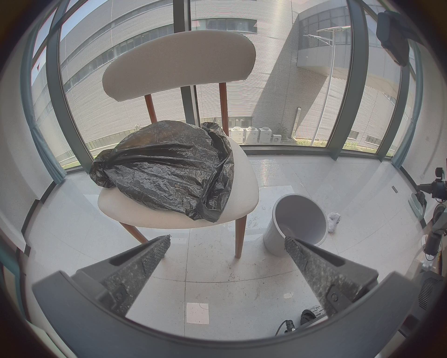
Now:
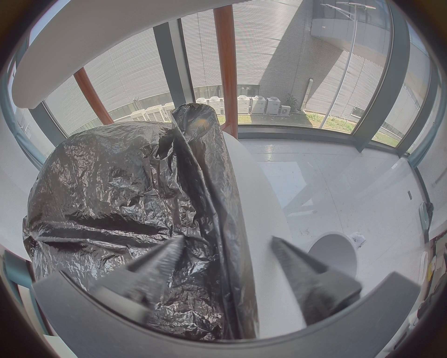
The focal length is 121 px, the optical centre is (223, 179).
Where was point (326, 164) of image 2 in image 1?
[301, 170]
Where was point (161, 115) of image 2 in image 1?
hidden
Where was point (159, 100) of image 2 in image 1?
hidden
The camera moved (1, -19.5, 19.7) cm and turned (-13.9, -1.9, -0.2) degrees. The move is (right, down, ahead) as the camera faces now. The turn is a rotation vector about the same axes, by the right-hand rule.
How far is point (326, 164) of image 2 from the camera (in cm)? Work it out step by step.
Same point in image 1: (301, 170)
Lens distortion: too large to triangulate
Depth by eye ≈ 65.1 cm
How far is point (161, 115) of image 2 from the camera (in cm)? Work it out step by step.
Same point in image 1: hidden, so can't triangulate
Depth by eye ≈ 64.6 cm
